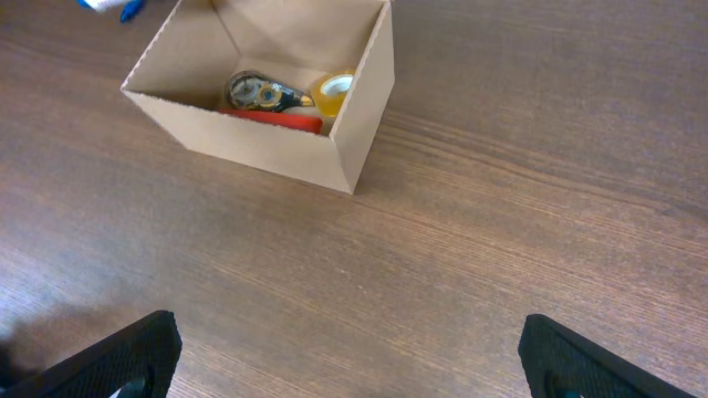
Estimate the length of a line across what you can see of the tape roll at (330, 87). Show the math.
Actual size ≈ 4.4 cm
Edge pixels: (320, 112), (337, 73)
Apparent size = √((337 - 320)² + (112 - 73)²) = 43 px
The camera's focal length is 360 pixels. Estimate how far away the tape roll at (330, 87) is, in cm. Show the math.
Distance = focal length · actual size / apparent size = 360 · 4.4 / 43 = 36.8 cm
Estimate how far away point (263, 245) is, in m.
0.333
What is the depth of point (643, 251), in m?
0.284
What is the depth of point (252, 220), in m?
0.344
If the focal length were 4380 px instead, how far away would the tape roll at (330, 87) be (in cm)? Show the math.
Distance = focal length · actual size / apparent size = 4380 · 4.4 / 43 = 448.2 cm
